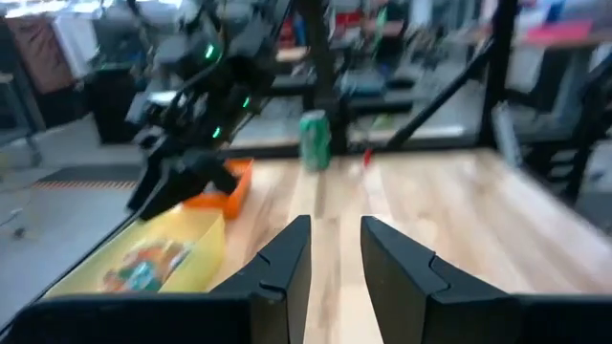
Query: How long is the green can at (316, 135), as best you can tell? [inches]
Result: Roughly 5.2 inches at its longest.
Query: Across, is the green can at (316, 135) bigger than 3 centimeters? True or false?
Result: True.
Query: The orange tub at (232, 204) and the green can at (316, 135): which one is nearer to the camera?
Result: It looks like the orange tub is nearer.
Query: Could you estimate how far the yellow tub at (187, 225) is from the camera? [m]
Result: The yellow tub at (187, 225) sits about 0.462 meters away.
